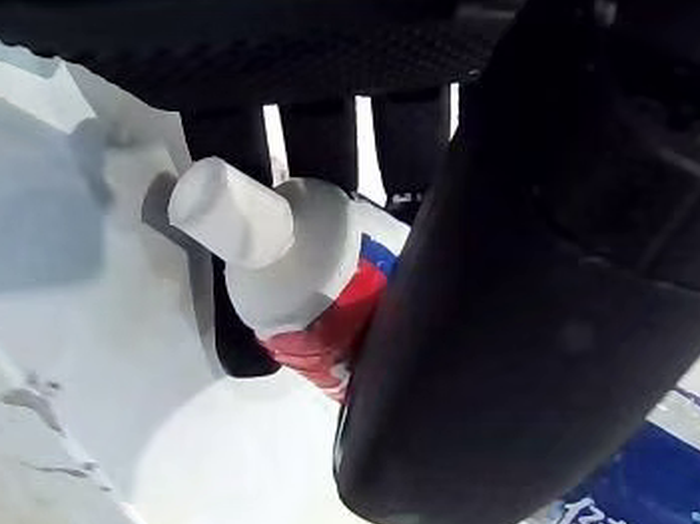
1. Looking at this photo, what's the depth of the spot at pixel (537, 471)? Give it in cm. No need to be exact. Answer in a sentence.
Judging by eye, the spot at pixel (537, 471) is 7 centimetres from the camera.
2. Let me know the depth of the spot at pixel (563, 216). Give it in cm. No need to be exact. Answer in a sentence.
The range from the camera to the spot at pixel (563, 216) is 5 centimetres.
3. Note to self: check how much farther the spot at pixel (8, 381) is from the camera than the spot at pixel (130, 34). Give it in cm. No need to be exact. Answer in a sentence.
The depth gap between the spot at pixel (130, 34) and the farther spot at pixel (8, 381) is 7 centimetres.
